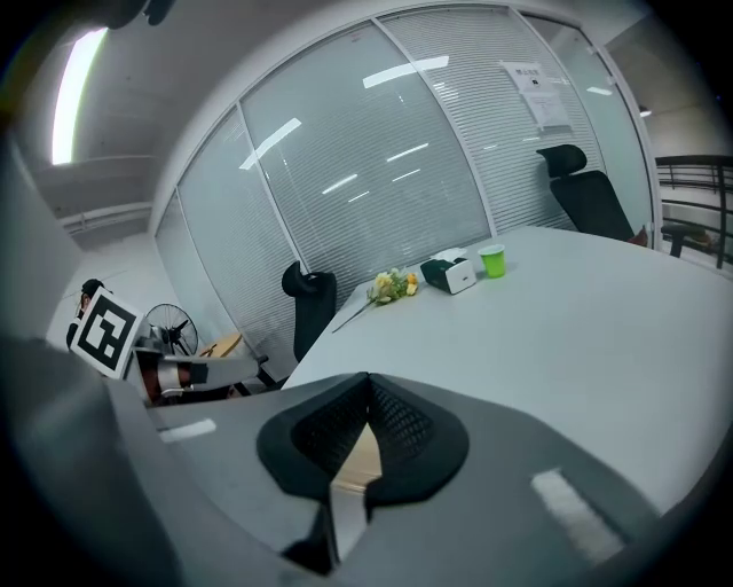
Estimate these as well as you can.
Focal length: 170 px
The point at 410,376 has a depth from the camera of 254mm.
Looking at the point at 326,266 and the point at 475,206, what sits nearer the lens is the point at 475,206.
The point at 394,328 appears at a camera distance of 407mm.
